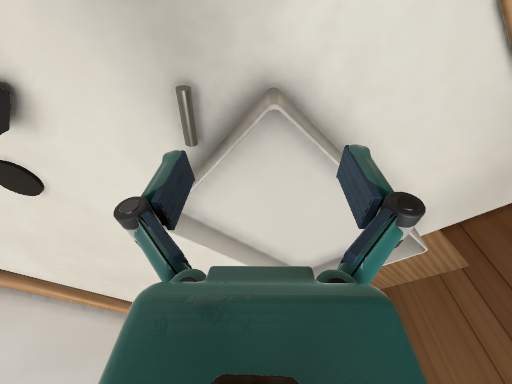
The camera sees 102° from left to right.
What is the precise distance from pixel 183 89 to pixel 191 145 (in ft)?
0.21

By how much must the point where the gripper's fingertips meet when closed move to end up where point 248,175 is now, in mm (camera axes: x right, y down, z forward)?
(-16, -5, 166)

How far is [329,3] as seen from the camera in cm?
17.2

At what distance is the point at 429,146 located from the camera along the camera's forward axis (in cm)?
26.1

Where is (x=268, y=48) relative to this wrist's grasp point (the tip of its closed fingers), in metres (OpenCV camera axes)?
(0.007, -0.116, 0.060)

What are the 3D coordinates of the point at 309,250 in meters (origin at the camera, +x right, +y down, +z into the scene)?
(0.114, 0.124, 0.441)

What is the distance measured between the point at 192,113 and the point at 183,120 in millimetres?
13

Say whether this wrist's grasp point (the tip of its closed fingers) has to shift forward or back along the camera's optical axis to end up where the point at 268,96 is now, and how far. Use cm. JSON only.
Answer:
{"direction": "forward", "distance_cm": 6.6}

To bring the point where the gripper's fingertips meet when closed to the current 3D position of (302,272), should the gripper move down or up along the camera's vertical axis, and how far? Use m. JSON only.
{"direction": "down", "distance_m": 0.043}

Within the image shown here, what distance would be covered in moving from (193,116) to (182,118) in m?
0.01

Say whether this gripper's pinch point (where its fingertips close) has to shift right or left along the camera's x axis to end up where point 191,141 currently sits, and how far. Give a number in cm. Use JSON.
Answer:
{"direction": "left", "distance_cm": 8.3}

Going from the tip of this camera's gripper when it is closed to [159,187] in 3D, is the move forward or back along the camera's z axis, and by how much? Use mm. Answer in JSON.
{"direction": "back", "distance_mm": 30}

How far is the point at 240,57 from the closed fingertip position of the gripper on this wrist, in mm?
131

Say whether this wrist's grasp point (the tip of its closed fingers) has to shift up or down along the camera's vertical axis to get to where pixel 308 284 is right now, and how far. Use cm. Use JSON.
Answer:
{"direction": "down", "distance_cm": 4.4}

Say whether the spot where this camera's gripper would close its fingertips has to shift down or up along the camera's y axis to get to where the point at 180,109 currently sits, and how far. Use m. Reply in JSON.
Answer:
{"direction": "up", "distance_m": 0.070}

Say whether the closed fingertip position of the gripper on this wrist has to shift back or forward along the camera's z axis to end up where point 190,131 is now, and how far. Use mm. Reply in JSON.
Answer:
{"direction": "forward", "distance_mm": 108}

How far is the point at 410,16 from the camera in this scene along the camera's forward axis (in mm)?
176

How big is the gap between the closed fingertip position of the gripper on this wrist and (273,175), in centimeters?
16.6

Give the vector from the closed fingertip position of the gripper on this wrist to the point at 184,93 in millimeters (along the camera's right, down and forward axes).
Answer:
(-78, -82, 77)

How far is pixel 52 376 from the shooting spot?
57.6 cm
